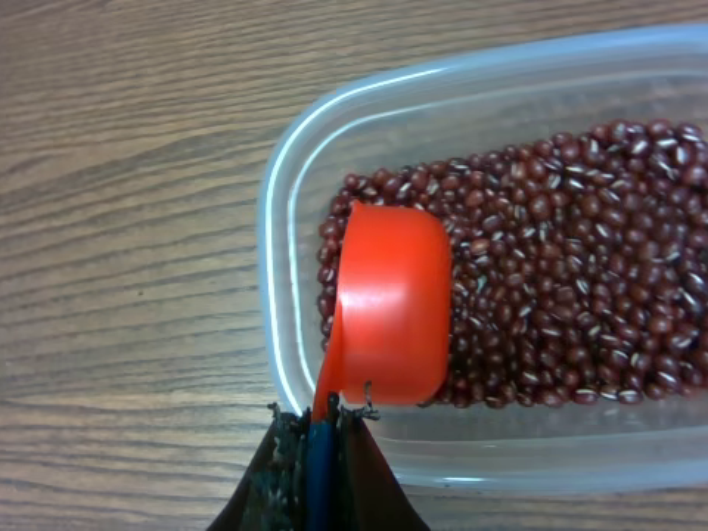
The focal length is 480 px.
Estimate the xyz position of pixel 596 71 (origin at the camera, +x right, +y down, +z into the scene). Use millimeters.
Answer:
(68, -54, 136)

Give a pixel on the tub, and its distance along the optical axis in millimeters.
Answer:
[292,176], 140 millimeters

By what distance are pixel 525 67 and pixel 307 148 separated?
0.216 feet

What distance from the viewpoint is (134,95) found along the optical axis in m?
0.232

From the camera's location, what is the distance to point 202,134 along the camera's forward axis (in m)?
0.224

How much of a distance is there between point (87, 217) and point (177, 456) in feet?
0.396

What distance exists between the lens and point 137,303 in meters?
0.217

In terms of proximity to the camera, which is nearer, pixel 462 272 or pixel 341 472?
pixel 341 472

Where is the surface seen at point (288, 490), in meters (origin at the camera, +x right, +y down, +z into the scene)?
(-0.009, 0.029, 0.062)

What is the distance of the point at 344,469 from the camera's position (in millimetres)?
70

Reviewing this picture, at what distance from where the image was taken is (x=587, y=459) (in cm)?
12.4

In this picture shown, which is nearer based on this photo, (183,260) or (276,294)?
(276,294)

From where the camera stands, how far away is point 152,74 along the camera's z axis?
232mm

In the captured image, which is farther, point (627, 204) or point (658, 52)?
point (627, 204)

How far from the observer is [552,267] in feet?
0.565

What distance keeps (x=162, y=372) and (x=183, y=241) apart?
60 mm

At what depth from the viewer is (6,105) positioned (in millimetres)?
241

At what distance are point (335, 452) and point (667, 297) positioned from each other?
129 millimetres

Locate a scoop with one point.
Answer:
[390, 319]
